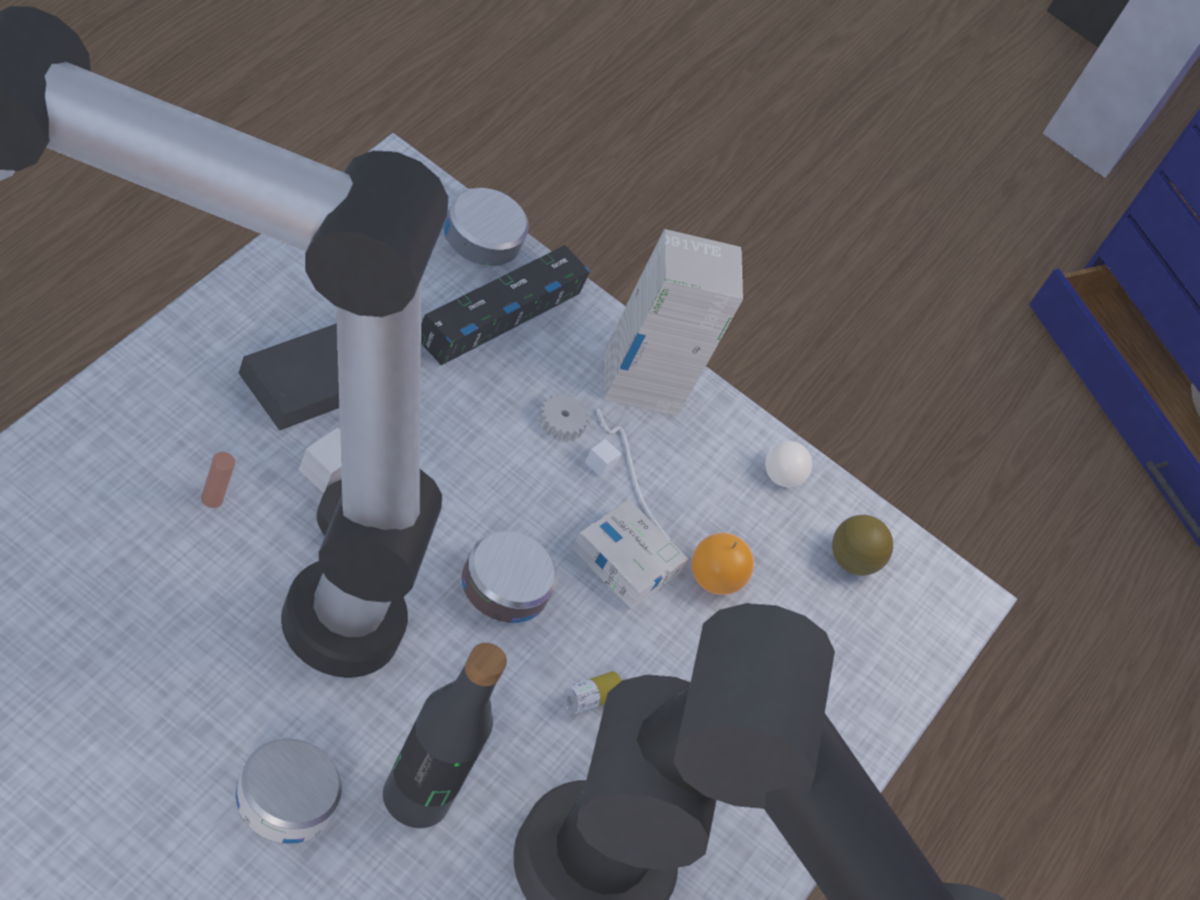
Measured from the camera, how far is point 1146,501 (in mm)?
3475

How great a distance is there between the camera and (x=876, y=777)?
2.115 meters

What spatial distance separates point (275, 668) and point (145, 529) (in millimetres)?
178

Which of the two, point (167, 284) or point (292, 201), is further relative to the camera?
point (167, 284)

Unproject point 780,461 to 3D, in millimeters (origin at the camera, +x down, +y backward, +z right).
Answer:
(12, -2263, 181)

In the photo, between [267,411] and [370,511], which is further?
[267,411]

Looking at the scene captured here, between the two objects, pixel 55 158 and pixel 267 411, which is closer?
pixel 267 411

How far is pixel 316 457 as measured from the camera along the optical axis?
2090mm

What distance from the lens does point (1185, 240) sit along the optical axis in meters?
3.450

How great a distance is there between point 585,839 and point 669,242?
0.635 meters

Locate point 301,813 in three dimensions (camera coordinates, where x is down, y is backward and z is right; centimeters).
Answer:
(30.0, -186.5, -24.7)

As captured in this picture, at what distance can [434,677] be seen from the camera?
2.028 m

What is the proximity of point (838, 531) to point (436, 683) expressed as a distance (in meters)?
0.453

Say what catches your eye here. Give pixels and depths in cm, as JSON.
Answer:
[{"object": "bottle", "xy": [445, 742], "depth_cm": 182.4}, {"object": "box", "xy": [672, 322], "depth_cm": 219.4}]

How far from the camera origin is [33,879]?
1.796 metres

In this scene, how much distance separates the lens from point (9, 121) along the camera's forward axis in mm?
1634

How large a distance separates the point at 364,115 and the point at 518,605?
61.16 inches

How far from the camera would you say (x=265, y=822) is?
6.097ft
